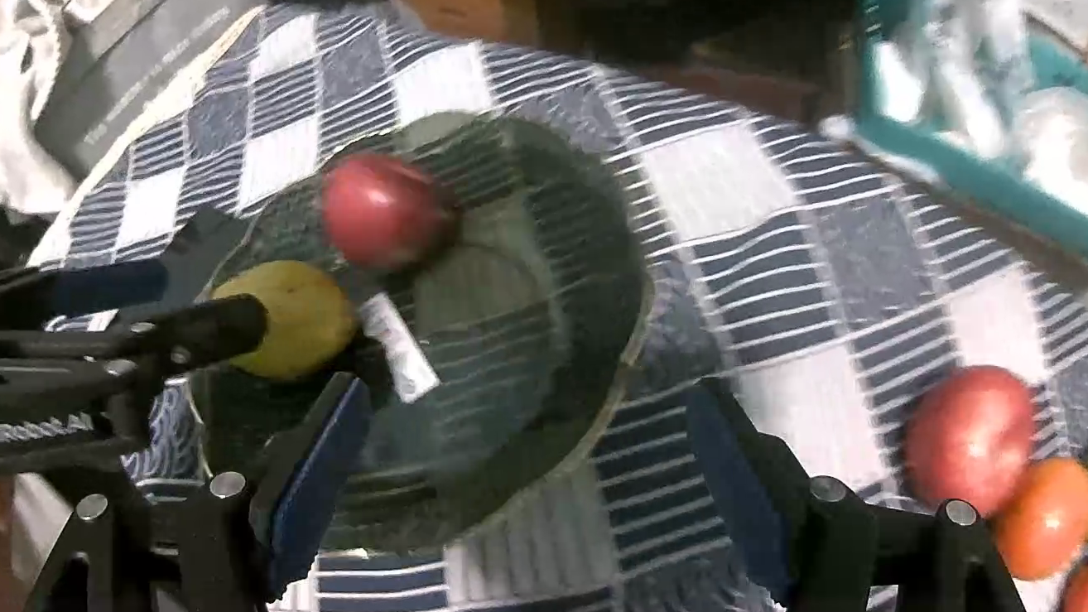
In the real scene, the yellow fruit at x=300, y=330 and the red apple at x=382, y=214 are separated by 7.4 cm, point to point.
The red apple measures 6.3 cm across.
